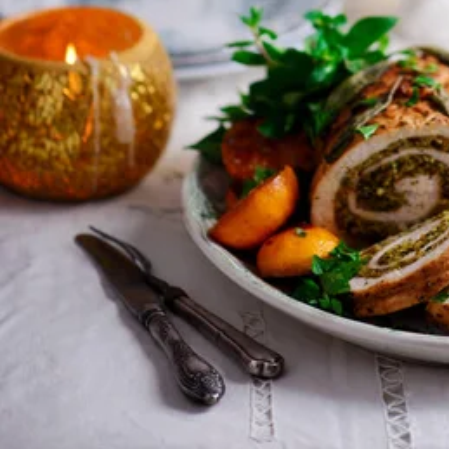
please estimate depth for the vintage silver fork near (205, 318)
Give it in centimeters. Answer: Somewhere near 111.3 centimeters.
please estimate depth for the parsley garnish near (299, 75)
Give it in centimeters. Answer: Somewhere near 120.6 centimeters.
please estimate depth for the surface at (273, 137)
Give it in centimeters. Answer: Somewhere near 119.1 centimeters.
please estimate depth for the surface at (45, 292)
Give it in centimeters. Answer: Somewhere near 116.8 centimeters.
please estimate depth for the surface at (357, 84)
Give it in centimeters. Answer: Somewhere near 117.8 centimeters.
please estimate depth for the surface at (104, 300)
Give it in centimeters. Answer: Somewhere near 115.8 centimeters.
